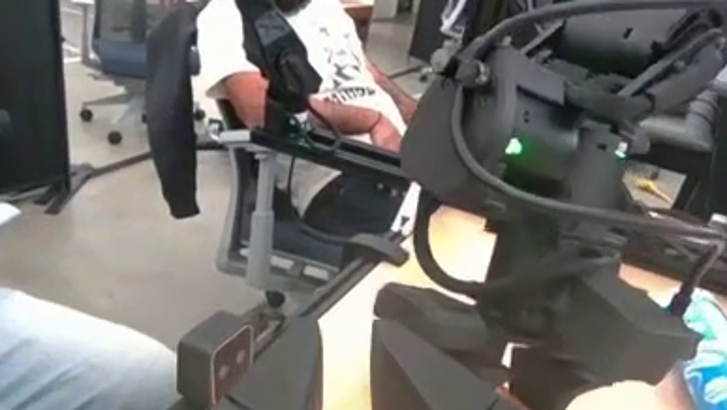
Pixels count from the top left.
Input: How do pixel x=712, y=121 and pixel x=42, y=196 compare, which is closer to the camera?
Output: pixel x=712, y=121
Input: Quick check: how far is pixel x=42, y=196 from pixel x=132, y=46 in m?
Output: 1.00
Input: Distance from pixel x=650, y=149 to pixel x=712, y=121 in m?
Output: 0.10
Input: What's the camera-distance offset of pixel x=650, y=149 beyond pixel x=697, y=397 in m?
Output: 0.54
Input: How far away from the viewer does pixel x=145, y=4 sit in m?
Output: 2.87
Input: What's the depth to pixel x=132, y=46 in m?
Output: 2.93
